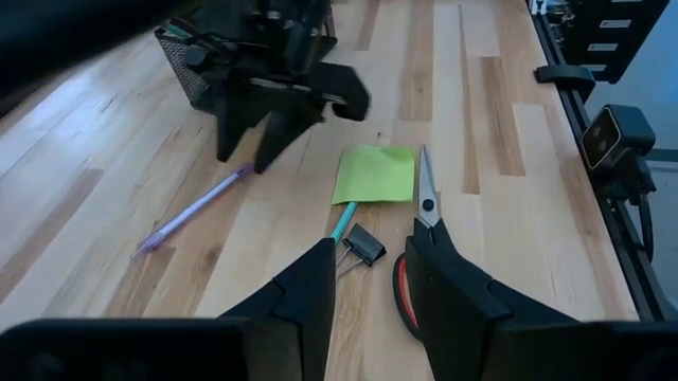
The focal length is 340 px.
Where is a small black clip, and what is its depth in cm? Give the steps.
Position in the image: (361, 242)
Opposite edges: (350, 232), (379, 258)
Size in pixels = sqrt((379 - 350)^2 + (258 - 232)^2) = 39 px
Real size: about 3.3 cm
Distance from the camera = focal length * real size / size in pixels = 340 * 3.3 / 39 = 28.8 cm
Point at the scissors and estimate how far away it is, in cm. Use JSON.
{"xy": [427, 220], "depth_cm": 29.7}
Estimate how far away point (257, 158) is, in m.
0.302
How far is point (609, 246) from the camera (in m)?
0.273
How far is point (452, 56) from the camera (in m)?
0.466
